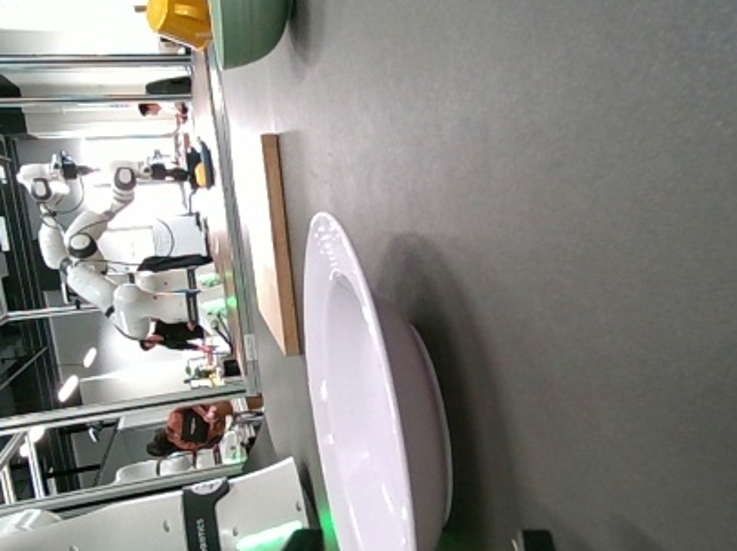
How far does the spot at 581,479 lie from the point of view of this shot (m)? About 0.188 m.
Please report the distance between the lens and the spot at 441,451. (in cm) Roughly 28.1 cm from the viewpoint.
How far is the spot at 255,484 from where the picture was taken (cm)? Close to 87.4 cm.
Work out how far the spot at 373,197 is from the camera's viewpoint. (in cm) The camera is 38.0 cm from the spot at 373,197.
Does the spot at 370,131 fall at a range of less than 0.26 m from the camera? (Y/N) N
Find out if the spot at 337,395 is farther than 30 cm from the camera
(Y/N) Y
